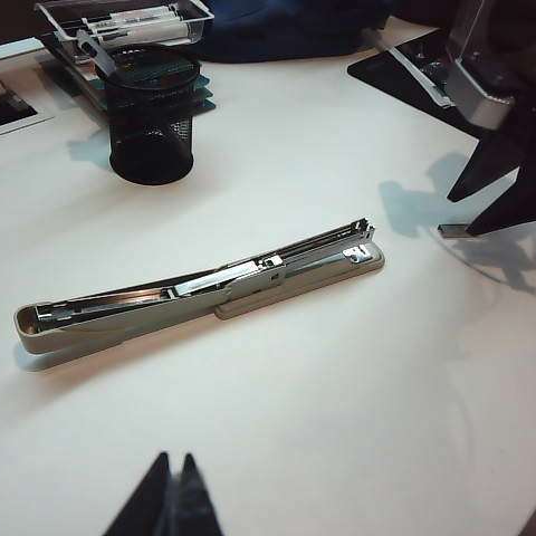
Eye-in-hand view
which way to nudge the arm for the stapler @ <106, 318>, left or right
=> left
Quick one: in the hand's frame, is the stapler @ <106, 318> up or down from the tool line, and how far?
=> down by 11.1 cm
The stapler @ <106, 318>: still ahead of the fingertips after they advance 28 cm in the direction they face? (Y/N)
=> N
